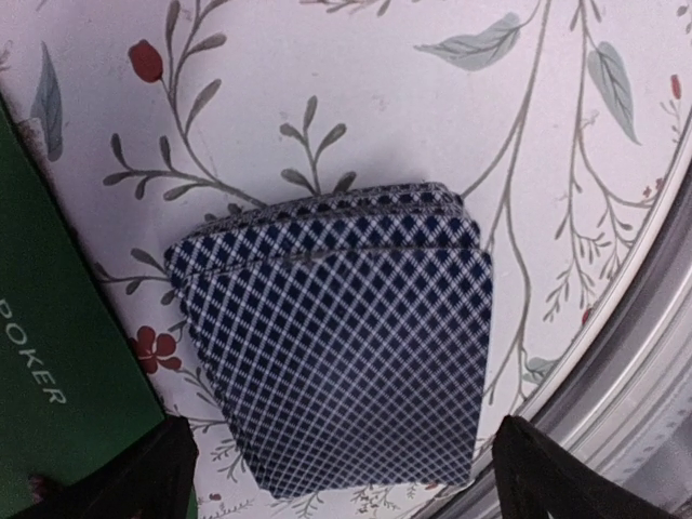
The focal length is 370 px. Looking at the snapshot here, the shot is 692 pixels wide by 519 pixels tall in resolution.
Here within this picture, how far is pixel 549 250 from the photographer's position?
9.7 centimetres

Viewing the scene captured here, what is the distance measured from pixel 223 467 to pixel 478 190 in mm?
136

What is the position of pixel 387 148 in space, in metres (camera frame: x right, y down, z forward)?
(0.010, -0.025, 0.083)

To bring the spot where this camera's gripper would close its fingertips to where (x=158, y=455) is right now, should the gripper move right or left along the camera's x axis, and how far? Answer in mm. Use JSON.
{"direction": "left", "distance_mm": 45}

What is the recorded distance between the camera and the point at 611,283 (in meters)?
0.104

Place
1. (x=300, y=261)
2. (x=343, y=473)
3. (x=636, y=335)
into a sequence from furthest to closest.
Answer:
(x=636, y=335), (x=343, y=473), (x=300, y=261)

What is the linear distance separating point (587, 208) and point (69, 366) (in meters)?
0.175

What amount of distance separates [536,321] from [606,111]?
2.71 inches

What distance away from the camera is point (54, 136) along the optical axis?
7.3 centimetres

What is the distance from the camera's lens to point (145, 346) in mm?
100

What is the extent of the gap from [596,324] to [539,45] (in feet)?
0.392

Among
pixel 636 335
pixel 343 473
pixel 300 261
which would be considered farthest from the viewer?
pixel 636 335

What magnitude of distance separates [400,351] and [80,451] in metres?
0.151

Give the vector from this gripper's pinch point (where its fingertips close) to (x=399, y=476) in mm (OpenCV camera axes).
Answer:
(17, 17, 7)

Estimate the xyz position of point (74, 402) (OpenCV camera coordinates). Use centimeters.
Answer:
(-10.2, 5.6, 10.6)

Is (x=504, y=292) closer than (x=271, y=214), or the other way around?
(x=271, y=214)

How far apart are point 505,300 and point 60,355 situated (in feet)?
0.482

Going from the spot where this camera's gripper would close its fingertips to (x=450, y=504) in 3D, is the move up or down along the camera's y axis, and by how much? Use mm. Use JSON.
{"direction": "down", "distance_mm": 92}

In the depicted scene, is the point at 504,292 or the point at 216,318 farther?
the point at 504,292

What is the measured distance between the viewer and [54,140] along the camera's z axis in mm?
73

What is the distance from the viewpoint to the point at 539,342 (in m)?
0.111

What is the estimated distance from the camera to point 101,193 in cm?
8.0

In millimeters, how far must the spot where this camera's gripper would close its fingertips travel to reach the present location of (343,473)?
15

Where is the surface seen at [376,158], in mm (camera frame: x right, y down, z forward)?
(8, -22, 84)

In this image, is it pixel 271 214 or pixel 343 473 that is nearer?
pixel 271 214

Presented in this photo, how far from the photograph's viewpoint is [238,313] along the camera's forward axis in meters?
0.071

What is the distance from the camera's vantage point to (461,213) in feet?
0.210
